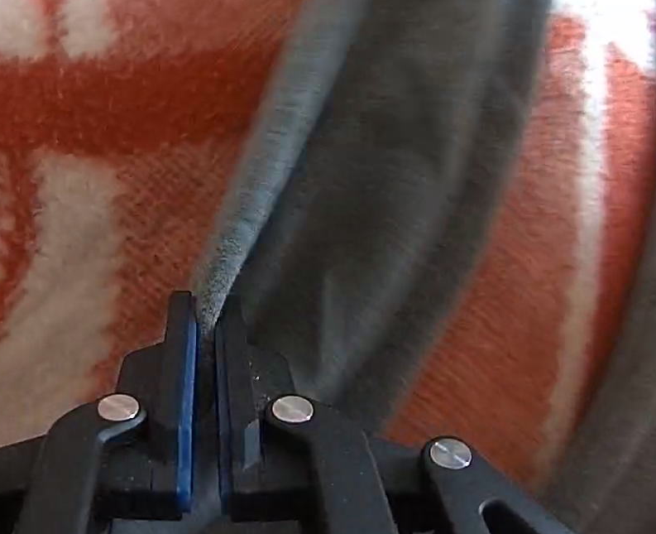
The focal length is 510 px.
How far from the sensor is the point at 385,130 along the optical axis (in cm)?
16.2

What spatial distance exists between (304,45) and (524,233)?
118 millimetres

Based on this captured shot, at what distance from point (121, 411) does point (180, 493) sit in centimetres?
1.7

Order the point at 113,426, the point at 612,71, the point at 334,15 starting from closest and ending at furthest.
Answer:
the point at 113,426, the point at 334,15, the point at 612,71

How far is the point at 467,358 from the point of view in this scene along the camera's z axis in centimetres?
18.4

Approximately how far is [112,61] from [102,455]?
158mm

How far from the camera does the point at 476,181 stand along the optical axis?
18.7cm

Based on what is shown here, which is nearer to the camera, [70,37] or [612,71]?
[70,37]

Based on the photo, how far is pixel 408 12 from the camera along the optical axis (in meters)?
0.168

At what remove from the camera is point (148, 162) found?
17.4 cm

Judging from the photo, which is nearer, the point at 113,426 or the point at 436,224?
the point at 113,426

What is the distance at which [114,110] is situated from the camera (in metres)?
0.171

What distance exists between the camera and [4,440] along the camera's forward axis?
14.8 cm

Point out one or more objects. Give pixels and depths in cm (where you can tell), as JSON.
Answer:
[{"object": "grey pants", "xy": [420, 85]}, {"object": "orange-and-white blanket", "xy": [50, 52], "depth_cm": 16.6}]

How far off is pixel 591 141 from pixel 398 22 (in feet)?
0.392

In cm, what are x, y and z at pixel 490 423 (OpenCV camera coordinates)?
(6.4, 6.0, 18.2)

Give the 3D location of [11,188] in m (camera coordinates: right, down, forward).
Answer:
(-0.119, -0.027, 0.164)

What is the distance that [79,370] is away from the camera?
0.162 m
